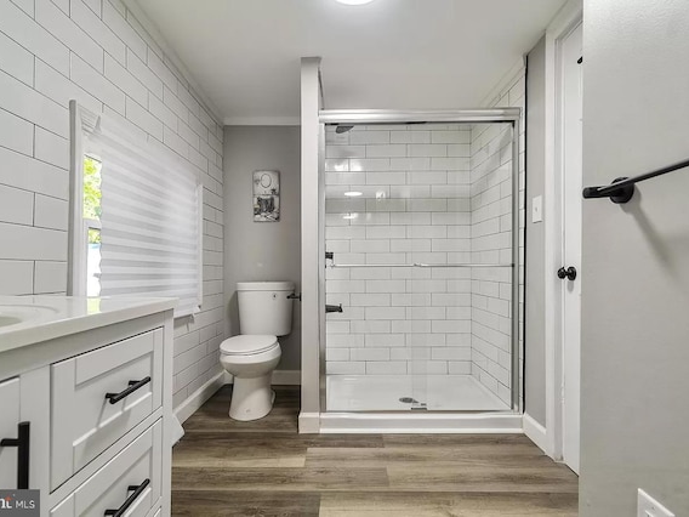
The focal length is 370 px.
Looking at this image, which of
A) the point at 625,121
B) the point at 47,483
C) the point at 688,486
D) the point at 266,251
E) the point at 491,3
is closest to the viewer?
the point at 47,483

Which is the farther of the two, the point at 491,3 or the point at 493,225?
the point at 493,225

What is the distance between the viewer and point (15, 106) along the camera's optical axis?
1175 mm

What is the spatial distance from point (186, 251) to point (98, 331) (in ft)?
6.35

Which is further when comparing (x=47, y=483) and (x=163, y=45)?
(x=163, y=45)

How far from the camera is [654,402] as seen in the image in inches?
31.9

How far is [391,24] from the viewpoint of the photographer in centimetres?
192

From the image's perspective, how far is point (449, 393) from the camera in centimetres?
242

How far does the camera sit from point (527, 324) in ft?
7.21

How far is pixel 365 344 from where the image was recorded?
2.59 meters

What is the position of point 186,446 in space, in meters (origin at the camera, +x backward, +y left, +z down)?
(-2.05, 0.87, 1.03)

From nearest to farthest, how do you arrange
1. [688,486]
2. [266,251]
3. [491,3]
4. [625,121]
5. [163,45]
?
[688,486] < [625,121] < [491,3] < [163,45] < [266,251]

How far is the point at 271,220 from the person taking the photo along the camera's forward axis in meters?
3.20

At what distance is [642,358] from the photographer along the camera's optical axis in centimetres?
84

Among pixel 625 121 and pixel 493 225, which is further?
pixel 493 225

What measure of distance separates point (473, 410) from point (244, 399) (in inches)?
57.6

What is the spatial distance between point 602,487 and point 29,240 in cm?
185

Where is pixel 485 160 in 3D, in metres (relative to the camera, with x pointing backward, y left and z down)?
(-2.48, -0.94, -0.65)

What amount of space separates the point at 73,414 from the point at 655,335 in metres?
1.15

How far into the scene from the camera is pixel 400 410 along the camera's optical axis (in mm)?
2287

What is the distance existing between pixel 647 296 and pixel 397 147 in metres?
1.87

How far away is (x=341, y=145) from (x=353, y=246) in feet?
2.18

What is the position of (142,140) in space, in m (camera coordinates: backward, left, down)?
(-1.96, 1.06, -0.62)
